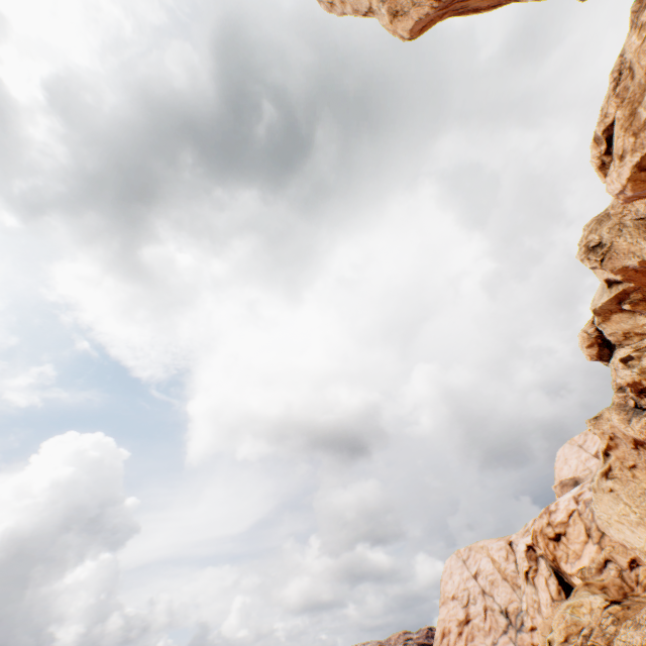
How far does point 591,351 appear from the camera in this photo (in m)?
28.2

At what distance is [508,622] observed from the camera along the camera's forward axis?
63875 mm

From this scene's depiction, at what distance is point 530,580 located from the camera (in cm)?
5347

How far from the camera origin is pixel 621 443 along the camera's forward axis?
30625mm

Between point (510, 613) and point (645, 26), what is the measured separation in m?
90.2

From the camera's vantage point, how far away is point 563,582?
1938 inches

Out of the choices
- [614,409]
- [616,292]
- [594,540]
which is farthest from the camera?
[594,540]

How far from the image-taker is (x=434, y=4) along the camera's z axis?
14484 mm

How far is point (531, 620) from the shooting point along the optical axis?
170 feet

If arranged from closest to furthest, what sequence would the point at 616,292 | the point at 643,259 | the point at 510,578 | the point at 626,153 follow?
the point at 626,153, the point at 643,259, the point at 616,292, the point at 510,578

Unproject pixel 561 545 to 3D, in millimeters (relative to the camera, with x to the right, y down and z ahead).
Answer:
(36075, 33635, 48812)

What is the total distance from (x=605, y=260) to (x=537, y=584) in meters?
59.3

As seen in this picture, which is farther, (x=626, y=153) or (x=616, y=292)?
(x=616, y=292)

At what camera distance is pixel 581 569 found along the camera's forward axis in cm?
4078

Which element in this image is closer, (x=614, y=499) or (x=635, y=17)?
(x=635, y=17)

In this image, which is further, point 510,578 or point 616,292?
point 510,578

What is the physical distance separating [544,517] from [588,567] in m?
12.0

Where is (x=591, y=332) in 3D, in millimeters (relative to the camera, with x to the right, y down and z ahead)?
(22733, 810, 27297)

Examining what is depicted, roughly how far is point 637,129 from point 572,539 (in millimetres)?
59317

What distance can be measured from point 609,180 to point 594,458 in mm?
79155

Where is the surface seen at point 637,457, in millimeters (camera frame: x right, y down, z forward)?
(29036, 12444, 29828)

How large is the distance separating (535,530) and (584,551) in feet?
24.5

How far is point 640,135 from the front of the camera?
10.6m
